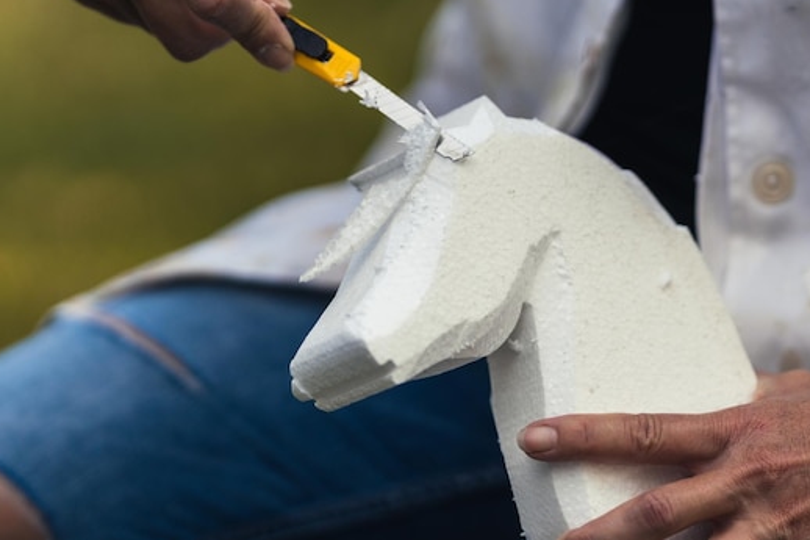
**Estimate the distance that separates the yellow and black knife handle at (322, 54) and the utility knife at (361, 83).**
2 cm

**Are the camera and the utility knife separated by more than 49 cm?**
yes

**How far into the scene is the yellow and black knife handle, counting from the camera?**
84 cm

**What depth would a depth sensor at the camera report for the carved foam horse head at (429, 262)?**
77 cm

